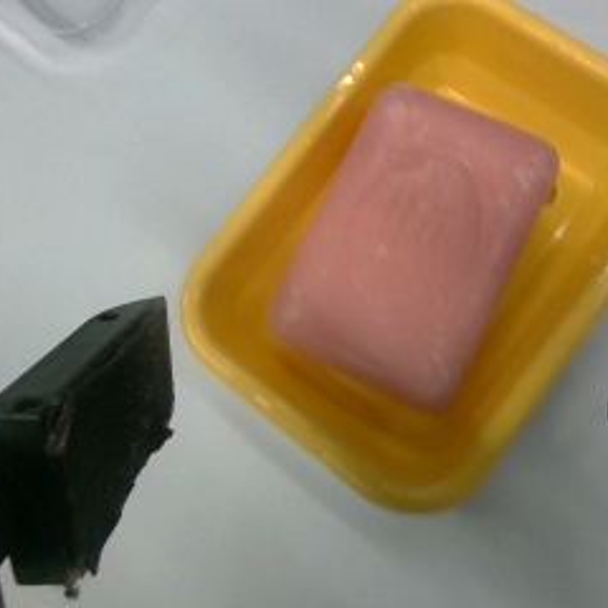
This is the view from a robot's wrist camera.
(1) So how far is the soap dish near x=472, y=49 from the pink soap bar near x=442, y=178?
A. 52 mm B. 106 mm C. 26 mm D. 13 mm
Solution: A. 52 mm
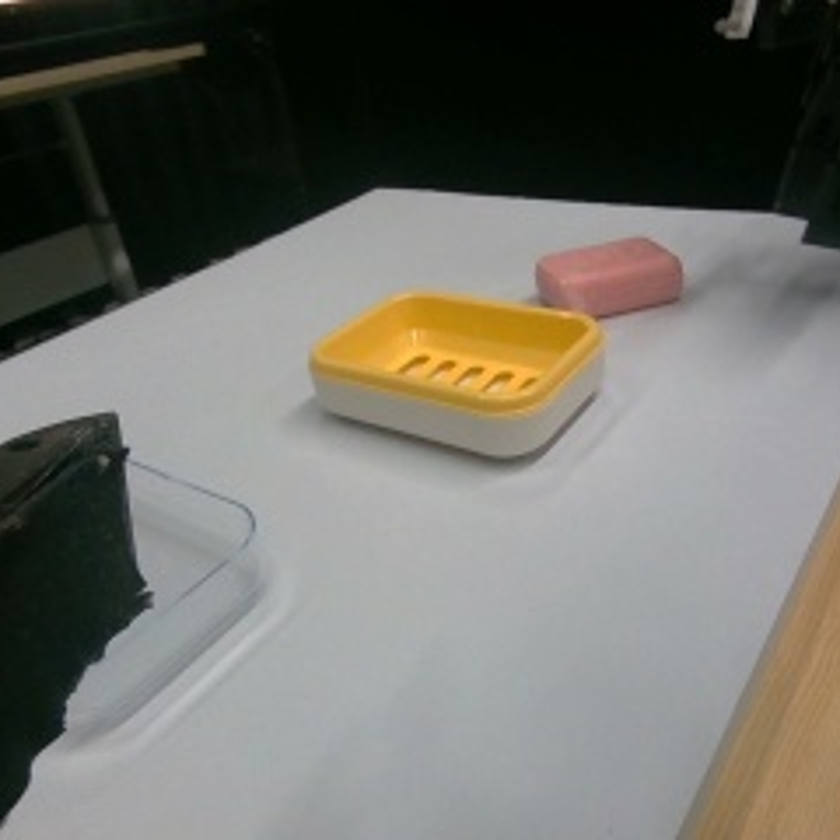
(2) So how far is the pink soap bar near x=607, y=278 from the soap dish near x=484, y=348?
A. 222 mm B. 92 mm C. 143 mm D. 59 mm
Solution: B. 92 mm
